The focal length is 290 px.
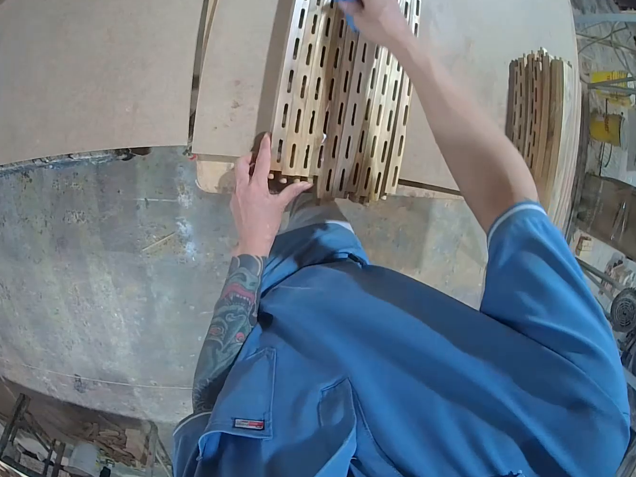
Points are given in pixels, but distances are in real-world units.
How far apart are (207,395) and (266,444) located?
152 mm

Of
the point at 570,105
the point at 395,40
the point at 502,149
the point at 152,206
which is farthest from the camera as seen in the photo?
the point at 152,206

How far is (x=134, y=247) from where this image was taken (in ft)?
4.04

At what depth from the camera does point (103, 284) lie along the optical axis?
1233 millimetres

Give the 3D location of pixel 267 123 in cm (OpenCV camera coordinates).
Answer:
(-7.6, -17.5, 41.6)

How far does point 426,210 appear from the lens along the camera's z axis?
1.62 metres

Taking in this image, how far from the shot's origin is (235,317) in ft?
1.18

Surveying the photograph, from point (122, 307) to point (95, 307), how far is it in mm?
179

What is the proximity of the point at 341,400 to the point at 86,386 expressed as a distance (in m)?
2.21

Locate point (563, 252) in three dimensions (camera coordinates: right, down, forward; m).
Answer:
(0.211, 0.012, 0.183)

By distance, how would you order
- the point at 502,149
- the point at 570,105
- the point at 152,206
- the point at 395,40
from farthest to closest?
the point at 152,206, the point at 570,105, the point at 395,40, the point at 502,149

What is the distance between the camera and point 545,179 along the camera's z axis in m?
0.49

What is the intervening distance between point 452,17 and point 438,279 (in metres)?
1.67

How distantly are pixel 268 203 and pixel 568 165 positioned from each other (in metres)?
0.68

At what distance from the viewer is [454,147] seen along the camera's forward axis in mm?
285

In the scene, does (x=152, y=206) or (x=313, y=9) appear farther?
(x=152, y=206)

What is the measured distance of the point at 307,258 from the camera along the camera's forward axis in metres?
0.54

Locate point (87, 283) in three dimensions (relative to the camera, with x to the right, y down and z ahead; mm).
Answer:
(-1263, 254, 1221)

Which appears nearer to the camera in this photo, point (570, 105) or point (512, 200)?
point (512, 200)

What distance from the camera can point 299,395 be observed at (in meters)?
0.23

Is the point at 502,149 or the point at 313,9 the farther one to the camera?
the point at 313,9

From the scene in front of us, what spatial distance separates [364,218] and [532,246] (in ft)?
4.29

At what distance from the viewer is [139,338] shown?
137.0 cm
